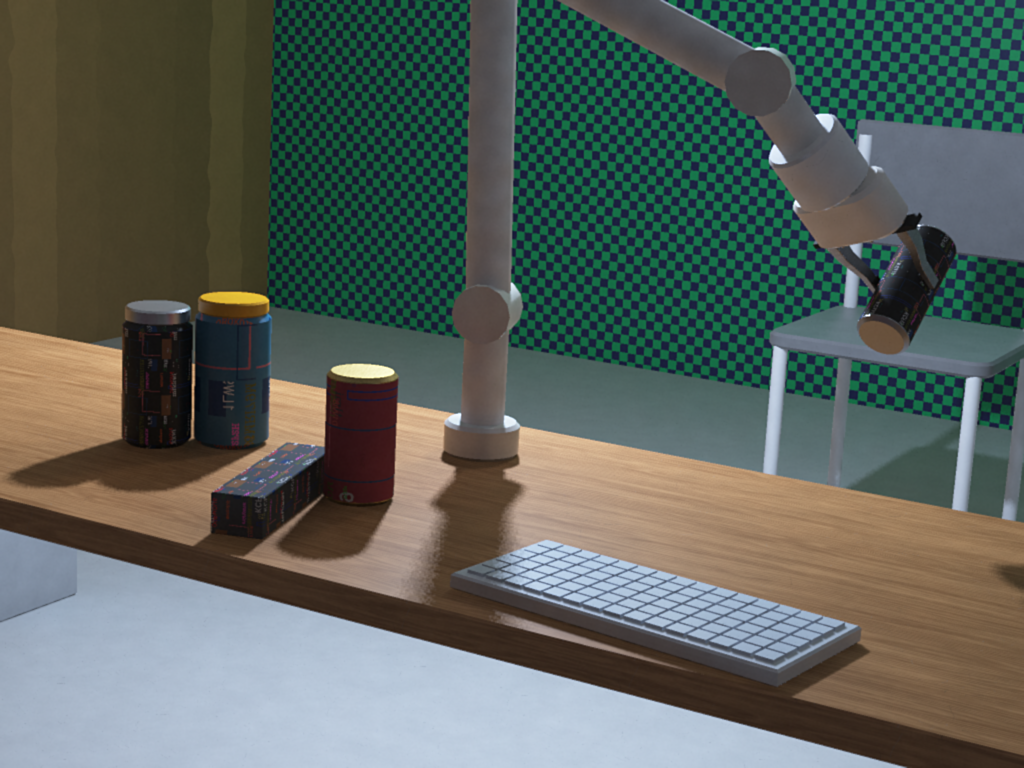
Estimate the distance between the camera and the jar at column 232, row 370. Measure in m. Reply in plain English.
Depth: 1.86 metres.

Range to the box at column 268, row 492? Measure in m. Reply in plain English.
Close to 1.61 metres.

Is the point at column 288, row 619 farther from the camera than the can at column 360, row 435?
Yes.

